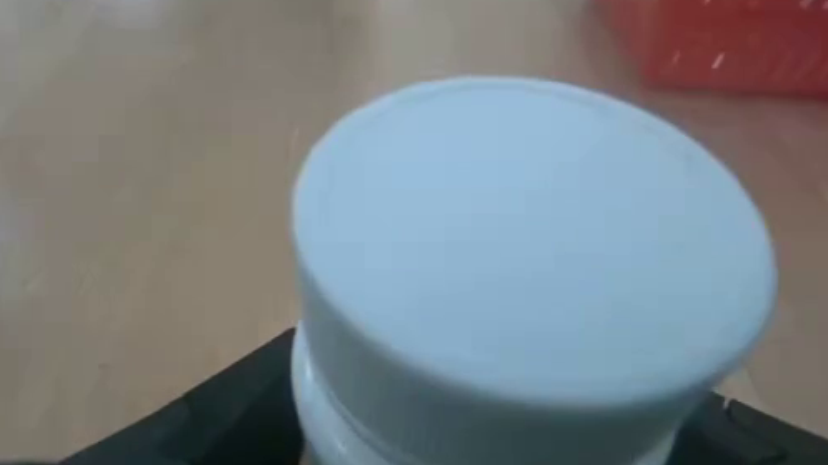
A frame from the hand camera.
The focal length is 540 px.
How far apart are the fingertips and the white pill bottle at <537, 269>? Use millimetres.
58
